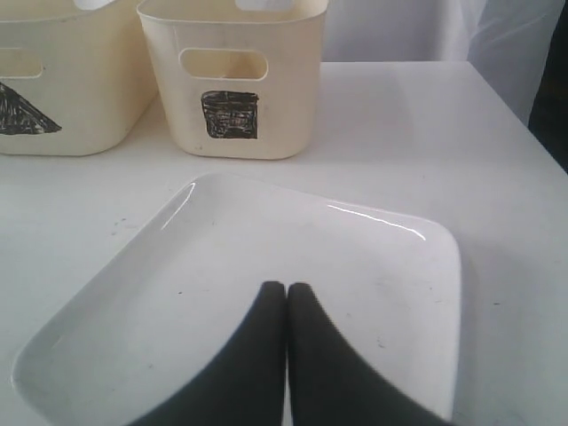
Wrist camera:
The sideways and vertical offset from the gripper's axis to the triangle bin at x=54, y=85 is 21 cm to the left and 2 cm up.
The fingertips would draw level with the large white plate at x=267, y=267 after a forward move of 20 cm.
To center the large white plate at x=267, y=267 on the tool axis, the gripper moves 1 cm to the left and 10 cm down.
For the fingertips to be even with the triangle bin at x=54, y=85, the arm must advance 32 cm.
